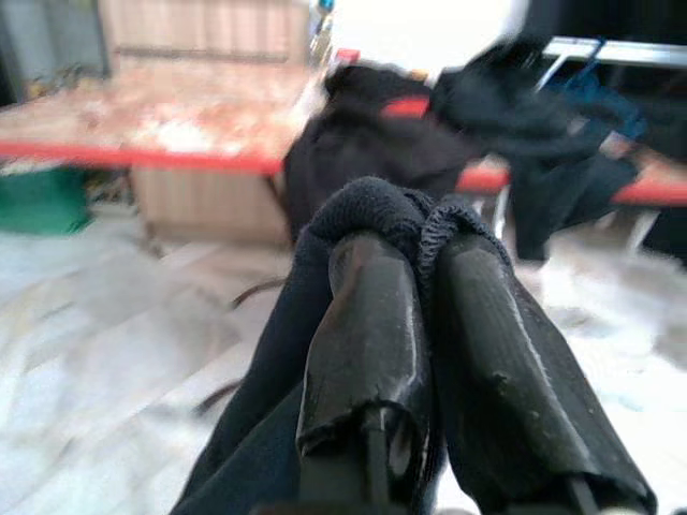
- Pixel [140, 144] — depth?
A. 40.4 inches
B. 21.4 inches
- B. 21.4 inches
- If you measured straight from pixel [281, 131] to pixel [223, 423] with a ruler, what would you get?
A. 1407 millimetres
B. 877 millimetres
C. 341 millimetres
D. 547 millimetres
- D. 547 millimetres
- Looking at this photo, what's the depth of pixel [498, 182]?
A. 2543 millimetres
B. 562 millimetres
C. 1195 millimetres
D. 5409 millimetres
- B. 562 millimetres
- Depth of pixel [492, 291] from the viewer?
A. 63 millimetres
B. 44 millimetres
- A. 63 millimetres
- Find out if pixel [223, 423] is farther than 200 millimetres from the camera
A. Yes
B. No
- B. No
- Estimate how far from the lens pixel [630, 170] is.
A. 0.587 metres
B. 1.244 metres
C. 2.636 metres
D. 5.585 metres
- A. 0.587 metres
